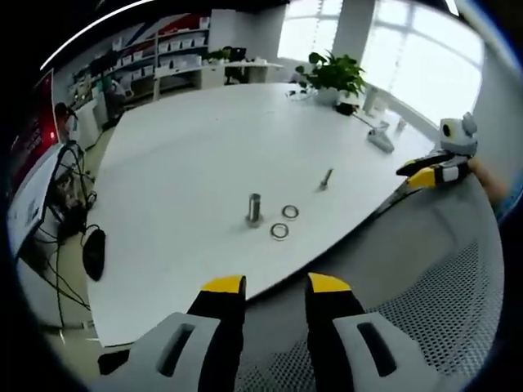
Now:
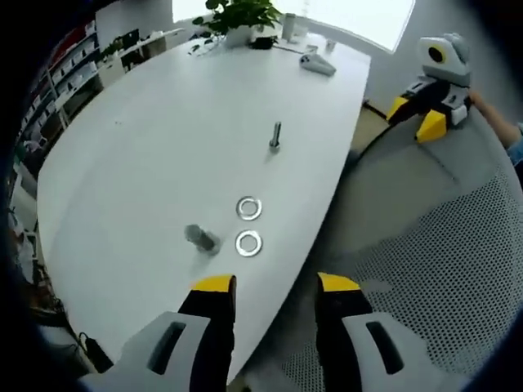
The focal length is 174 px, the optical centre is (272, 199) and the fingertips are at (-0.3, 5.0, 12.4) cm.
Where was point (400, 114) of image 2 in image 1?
[407, 170]
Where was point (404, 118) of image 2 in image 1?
[410, 175]
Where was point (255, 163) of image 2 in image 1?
[304, 191]
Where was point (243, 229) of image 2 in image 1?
[281, 222]
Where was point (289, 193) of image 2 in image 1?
[321, 216]
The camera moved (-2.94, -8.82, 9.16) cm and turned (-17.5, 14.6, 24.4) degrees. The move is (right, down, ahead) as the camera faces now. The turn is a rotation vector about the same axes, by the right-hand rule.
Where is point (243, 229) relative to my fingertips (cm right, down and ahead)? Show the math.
In image 1: (281, 222)
Lens distortion: small
Without the rotation = (281, 222) rotated by (17.5, -14.6, -24.4) degrees = (235, 173)
Shift in y = 173 − 229 = -56 px
Pixels from centre = 173 − 199 = -26 px
Depth = (focal length × move down − pixels from centre × move ahead) ÷ shift = (174 × (-8.82) − (-26) × 9.16) ÷ (-56) = (-1534.68 − (-238.16)) ÷ (-56) = -1296.52 ÷ (-56) = 23.2 cm
Right of the camera = (x − centre x) × depth ÷ focal length = (243 − 272) × 23.2 ÷ 174 = -3.9 cm
Down from the camera = (y − centre y) × depth ÷ focal length = (229 − 199) × 23.2 ÷ 174 = 4.0 cm
Offset = (right, down, depth) − fingertips = (-3.9, 4.0, 23.2) − (-0.3, 5.0, 12.4) = (-3.6, -1.0, 10.8) cm
Between the fingers? no
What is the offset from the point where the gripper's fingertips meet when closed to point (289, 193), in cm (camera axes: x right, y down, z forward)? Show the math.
In image 1: (321, 216)
Lens distortion: small
Without the rotation = (321, 216) rotated by (17.5, -14.6, -24.4) degrees = (268, 151)
Shift in y = 151 − 193 = -42 px
Pixels from centre = 151 − 199 = -48 px
Depth = (focal length × move down − pixels from centre × move ahead) ÷ shift = (174 × (-8.82) − (-48) × 9.16) ÷ (-42) = (-1534.68 − (-439.68)) ÷ (-42) = -1095 ÷ (-42) = 26.1 cm
Right of the camera = (x − centre x) × depth ÷ focal length = (289 − 272) × 26.1 ÷ 174 = 2.6 cm
Down from the camera = (y − centre y) × depth ÷ focal length = (193 − 199) × 26.1 ÷ 174 = -0.9 cm
Offset = (right, down, depth) − fingertips = (2.6, -0.9, 26.1) − (-0.3, 5.0, 12.4) = (2.9, -5.9, 13.7) cm
Between the fingers? no
